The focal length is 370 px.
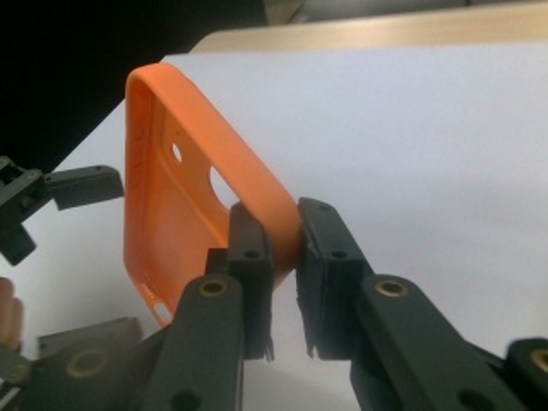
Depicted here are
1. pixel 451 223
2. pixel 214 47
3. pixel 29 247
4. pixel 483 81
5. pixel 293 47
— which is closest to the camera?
pixel 29 247

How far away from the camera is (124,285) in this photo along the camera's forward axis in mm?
304

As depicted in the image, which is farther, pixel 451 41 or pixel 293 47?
pixel 293 47

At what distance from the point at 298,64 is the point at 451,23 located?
168 millimetres

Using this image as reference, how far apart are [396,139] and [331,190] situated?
6.9 cm

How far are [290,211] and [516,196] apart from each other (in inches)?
8.26

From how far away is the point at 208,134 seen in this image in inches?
4.25

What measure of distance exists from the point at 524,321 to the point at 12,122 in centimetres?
88.6

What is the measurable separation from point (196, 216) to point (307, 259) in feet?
0.290

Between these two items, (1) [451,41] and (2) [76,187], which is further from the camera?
(1) [451,41]

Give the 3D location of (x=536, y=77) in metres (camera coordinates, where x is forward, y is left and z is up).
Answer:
(0.300, -0.202, 0.098)

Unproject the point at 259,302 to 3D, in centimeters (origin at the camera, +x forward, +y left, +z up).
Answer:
(7.8, 0.3, -2.0)

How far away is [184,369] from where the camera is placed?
0.050 m

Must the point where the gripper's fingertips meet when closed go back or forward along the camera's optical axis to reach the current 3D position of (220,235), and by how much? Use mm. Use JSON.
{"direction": "forward", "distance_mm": 43}

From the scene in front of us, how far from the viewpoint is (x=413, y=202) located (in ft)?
0.871

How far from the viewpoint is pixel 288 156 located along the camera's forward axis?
13.25 inches

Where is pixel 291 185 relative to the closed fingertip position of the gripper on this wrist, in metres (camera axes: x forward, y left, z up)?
(0.200, -0.014, 0.023)

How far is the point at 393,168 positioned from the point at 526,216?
0.090 meters

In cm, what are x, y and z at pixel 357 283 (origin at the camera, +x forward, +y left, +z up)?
(7.6, -1.6, -1.6)

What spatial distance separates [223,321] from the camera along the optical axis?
60mm

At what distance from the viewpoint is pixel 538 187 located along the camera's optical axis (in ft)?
0.799

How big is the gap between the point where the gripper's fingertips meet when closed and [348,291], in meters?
0.041

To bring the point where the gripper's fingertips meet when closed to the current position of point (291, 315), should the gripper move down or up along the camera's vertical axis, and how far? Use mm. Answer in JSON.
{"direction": "down", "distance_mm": 65}

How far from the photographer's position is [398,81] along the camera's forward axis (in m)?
0.352

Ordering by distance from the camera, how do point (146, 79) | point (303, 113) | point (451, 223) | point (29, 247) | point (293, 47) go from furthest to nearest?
1. point (293, 47)
2. point (303, 113)
3. point (451, 223)
4. point (29, 247)
5. point (146, 79)

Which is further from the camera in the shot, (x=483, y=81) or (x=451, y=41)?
(x=451, y=41)

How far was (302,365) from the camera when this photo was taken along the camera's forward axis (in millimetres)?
219
